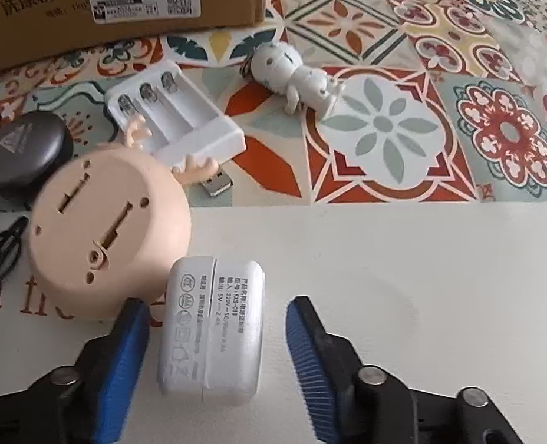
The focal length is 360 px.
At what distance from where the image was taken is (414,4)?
0.851ft

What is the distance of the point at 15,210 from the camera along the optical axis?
0.163m

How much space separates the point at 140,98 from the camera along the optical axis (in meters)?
0.187

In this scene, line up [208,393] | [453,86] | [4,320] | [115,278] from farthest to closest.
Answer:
[453,86]
[4,320]
[115,278]
[208,393]

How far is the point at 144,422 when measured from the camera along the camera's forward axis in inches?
4.81

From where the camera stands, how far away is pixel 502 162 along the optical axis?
18.2 cm

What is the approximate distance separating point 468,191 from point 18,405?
0.205 metres

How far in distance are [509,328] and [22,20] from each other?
13.93 inches

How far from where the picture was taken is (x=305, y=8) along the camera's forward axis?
0.246 metres

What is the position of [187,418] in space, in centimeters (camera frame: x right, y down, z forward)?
(-3.1, 7.7, 12.4)

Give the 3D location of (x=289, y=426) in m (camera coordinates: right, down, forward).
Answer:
(0.009, 0.079, 0.124)

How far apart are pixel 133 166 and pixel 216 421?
0.104 m

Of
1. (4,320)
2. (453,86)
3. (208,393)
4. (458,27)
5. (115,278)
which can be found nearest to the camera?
(208,393)

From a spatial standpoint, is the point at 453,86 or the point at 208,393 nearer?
the point at 208,393

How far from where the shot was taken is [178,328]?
97mm

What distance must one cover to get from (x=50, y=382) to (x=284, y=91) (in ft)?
0.561

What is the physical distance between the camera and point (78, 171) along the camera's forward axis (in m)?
0.132

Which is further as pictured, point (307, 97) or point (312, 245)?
point (307, 97)

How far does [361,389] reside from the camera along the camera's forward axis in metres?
0.076

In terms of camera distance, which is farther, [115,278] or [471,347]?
[471,347]

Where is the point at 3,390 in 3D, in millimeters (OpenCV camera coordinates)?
(-121, 81, 121)

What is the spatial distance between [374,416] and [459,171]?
0.152 meters
